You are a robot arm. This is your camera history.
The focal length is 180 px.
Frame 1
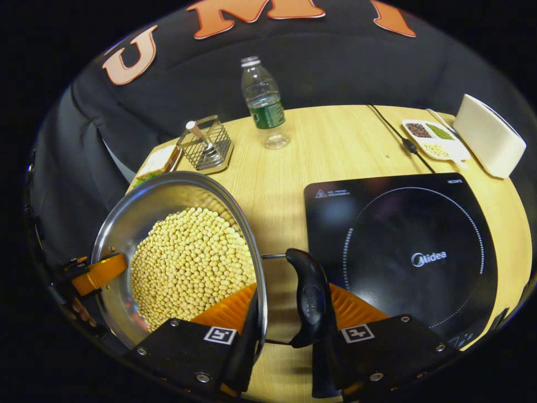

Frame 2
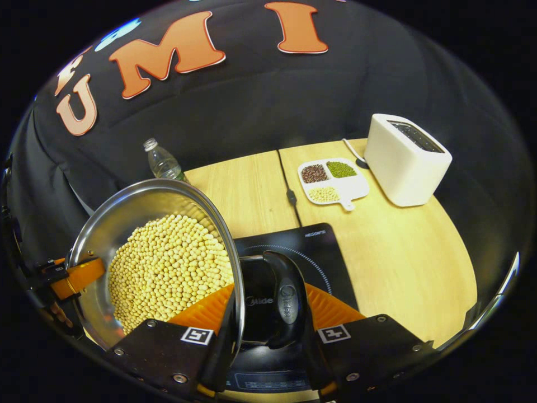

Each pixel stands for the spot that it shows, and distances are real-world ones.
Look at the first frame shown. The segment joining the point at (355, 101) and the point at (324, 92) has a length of 0.108 m.
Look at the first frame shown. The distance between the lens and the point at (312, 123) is 0.310 m.
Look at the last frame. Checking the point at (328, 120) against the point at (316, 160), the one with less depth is the point at (316, 160).
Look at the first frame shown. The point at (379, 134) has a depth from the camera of 0.254 m.
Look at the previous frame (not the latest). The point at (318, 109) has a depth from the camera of 0.347 m.
